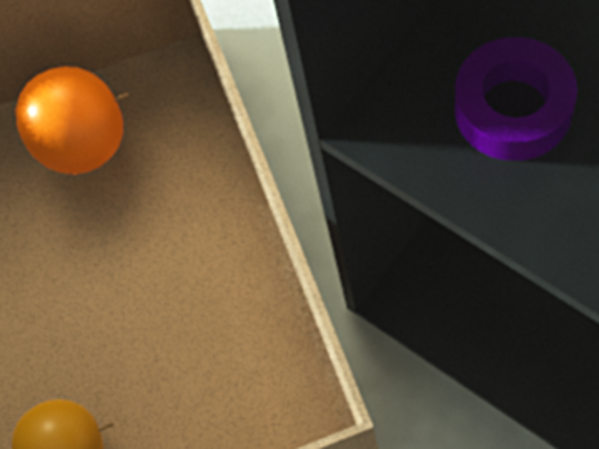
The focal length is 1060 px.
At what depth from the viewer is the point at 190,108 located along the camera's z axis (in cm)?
84.3

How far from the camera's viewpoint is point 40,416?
0.692 meters

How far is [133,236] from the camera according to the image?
0.803 meters

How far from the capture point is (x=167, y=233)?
0.800 meters

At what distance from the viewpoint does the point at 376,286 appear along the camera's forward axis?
29.77 inches

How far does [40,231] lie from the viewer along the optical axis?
814 mm

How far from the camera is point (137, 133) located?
83.9cm

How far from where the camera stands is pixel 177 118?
84.1 centimetres

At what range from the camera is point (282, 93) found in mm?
842
